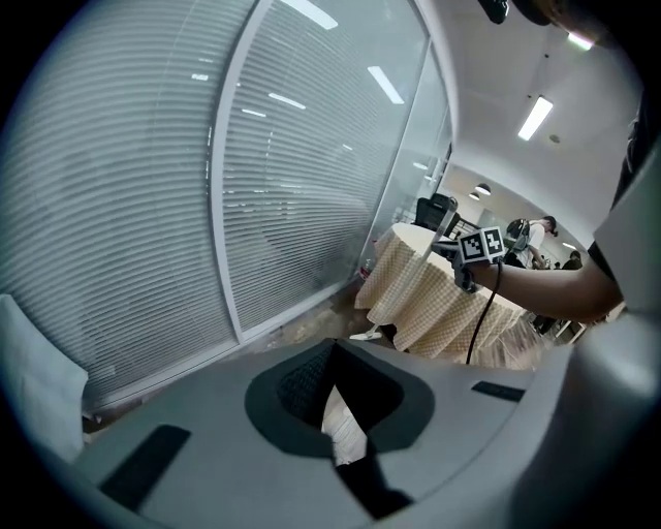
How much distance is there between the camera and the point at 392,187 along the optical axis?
3.859 ft

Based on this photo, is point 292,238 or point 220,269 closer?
point 220,269

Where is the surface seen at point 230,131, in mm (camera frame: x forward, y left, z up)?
(305, 278, 358)

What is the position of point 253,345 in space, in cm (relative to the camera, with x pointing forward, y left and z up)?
(81.0, 47.2, -49.9)

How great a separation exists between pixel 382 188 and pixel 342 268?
2.312ft

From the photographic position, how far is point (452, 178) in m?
3.17

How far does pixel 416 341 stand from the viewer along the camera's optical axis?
2.353ft

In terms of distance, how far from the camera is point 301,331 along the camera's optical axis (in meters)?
0.99

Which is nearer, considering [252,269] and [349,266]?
[252,269]

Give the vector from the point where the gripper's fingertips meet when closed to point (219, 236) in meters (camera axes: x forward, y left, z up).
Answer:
(0.319, 0.367, 0.137)

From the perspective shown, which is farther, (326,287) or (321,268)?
(326,287)

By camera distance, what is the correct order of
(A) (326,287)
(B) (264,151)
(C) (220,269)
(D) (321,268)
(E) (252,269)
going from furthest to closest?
1. (A) (326,287)
2. (D) (321,268)
3. (E) (252,269)
4. (C) (220,269)
5. (B) (264,151)

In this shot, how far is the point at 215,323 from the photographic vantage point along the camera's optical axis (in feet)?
1.96

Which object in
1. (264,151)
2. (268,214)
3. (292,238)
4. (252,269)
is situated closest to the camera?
(264,151)

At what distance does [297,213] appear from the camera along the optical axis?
656mm

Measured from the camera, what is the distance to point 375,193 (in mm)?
1047

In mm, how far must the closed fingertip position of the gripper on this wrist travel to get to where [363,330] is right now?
1122

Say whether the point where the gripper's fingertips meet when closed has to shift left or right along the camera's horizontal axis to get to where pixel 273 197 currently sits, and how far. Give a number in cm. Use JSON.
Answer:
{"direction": "left", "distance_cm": 22.7}

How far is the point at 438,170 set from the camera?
2.29m

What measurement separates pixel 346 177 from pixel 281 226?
0.43 meters

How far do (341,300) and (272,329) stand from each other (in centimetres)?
63.1

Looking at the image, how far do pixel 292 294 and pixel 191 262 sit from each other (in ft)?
2.06

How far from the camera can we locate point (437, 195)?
148.4 centimetres

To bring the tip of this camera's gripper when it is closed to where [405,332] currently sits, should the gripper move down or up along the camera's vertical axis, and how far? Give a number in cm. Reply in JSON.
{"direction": "down", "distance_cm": 29.9}

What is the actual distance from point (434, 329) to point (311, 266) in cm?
74.9

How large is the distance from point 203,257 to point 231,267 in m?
0.12

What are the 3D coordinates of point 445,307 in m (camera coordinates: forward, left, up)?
(0.564, -0.480, -0.191)
